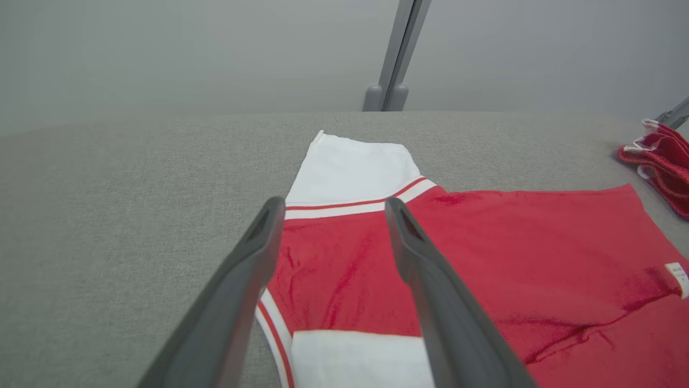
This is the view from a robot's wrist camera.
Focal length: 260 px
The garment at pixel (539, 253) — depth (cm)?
About 24.0cm from the camera.
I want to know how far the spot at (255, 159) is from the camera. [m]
I'd estimate 0.290m.
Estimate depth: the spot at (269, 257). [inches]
3.2in or so.
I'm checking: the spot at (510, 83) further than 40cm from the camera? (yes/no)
Yes
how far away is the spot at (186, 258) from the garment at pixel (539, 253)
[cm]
Straight line: 31.1cm.
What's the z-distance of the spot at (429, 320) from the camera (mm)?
About 66mm from the camera.
